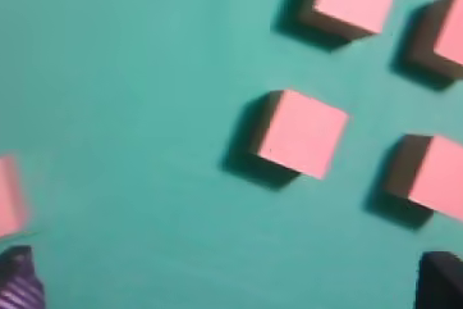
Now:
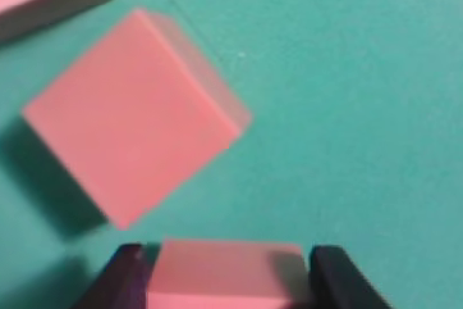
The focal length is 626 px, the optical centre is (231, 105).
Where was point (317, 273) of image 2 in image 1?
on the gripper
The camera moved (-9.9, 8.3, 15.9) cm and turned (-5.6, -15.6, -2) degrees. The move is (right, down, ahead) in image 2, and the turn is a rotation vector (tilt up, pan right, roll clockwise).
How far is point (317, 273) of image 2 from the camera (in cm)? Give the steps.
Same point in image 1: it moves with the camera, so can't triangulate
Estimated depth ≈ 10.5 cm
